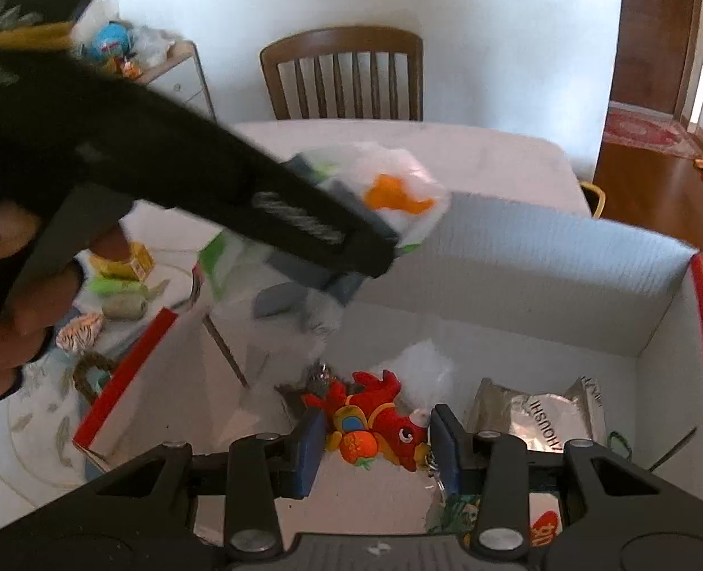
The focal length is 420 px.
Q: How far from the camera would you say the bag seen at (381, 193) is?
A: Roughly 17.4 cm
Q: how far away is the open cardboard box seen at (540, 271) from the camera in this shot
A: Roughly 24.4 cm
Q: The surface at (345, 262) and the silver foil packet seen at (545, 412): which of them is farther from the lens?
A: The silver foil packet seen at (545, 412)
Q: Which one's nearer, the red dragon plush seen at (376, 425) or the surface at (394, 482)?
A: The red dragon plush seen at (376, 425)
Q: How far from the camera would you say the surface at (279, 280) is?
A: Roughly 16.9 cm
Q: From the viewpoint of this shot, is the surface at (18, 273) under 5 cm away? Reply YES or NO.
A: NO
